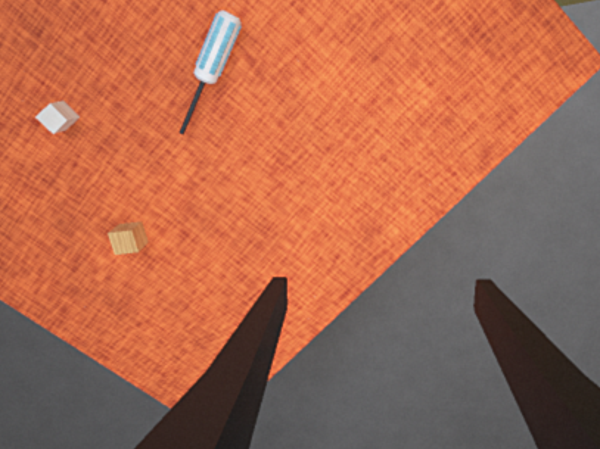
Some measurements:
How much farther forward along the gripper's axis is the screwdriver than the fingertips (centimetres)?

About 26.0 centimeters, forward only.

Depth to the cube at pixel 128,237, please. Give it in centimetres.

The depth is 43.8 centimeters.

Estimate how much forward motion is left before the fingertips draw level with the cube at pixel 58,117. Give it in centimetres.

Looks like 26.2 centimeters.

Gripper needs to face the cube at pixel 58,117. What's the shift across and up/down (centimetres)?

Correction is 28.7 centimeters left and 4.3 centimeters up.

